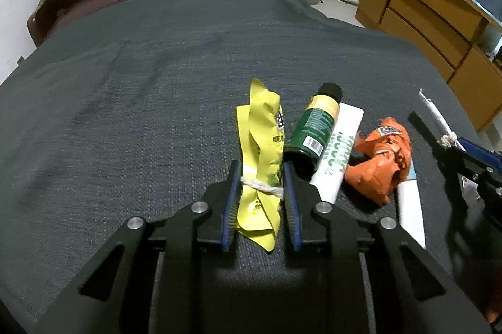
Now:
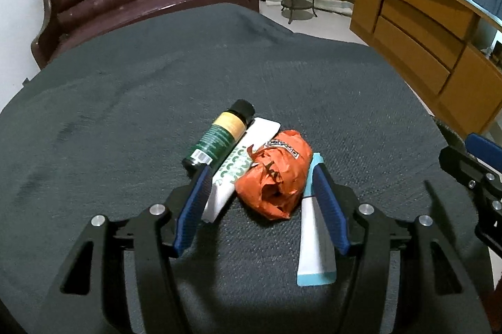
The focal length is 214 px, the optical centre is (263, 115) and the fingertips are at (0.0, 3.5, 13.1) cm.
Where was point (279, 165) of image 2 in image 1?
[404, 152]
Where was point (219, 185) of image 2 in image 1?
[330, 174]
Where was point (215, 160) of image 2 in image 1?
[324, 148]
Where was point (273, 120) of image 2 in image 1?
[356, 106]
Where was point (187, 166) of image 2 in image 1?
[291, 155]
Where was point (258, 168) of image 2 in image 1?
[389, 154]
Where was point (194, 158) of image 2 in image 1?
[307, 145]
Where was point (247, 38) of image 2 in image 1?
[290, 18]
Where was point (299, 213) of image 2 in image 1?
[395, 199]
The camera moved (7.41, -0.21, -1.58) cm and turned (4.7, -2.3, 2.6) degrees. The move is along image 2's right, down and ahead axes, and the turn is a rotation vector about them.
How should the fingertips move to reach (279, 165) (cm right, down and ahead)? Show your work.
Same point in image 1: (404, 152)
Lens distortion: too large to triangulate
Estimated depth: about 11.0 cm
Right of the camera = (x - centre x) * depth / focal length = (279 - 263) * 11.0 / 214 = 0.8 cm
Down from the camera = (y - centre y) * depth / focal length = (165 - 115) * 11.0 / 214 = 2.6 cm
From the fingertips = (right, down, depth) - fingertips = (0.8, 2.6, 11.0) - (0.0, 3.5, 13.1) = (0.8, -0.9, -2.1) cm
Would closing now pinch that exact spot? maybe
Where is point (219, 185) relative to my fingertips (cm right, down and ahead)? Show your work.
Same point in image 1: (330, 174)
Lens distortion: small
Corrected for the turn = (330, 174) rotated by (-4.7, 2.3, -2.6) degrees = (345, 191)
Shift in x = 345 - 219 = 126 px
Pixels from centre = 345 - 263 = 82 px
Depth = (focal length * move right - pixels from centre * move ahead) / shift = (214 * 7.41 - 82 * (-1.58)) / 126 = (1585.74 - (-129.56)) / 126 = 1715.3 / 126 = 13.6 cm
Right of the camera: about -3.0 cm
Down from the camera: about 4.7 cm
From the fingertips = (right, down, depth) - fingertips = (-3.0, 4.7, 13.6) - (0.0, 3.5, 13.1) = (-3.0, 1.2, 0.5) cm
Would closing now pinch that exact spot? maybe
